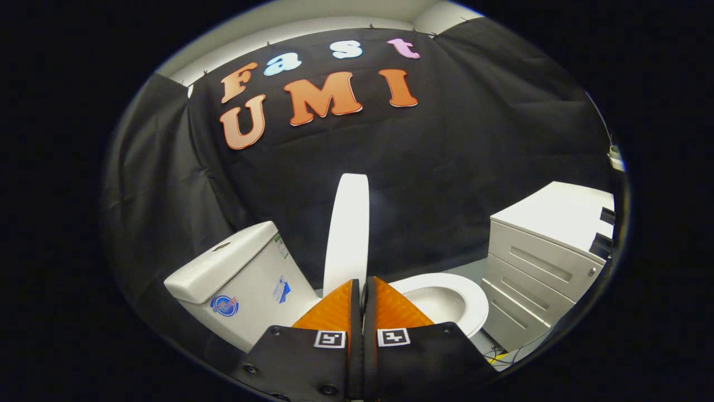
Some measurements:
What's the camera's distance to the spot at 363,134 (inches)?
33.9
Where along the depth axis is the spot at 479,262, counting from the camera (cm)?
109.8
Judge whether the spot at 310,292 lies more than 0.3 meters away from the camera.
yep
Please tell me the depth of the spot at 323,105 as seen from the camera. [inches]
31.1
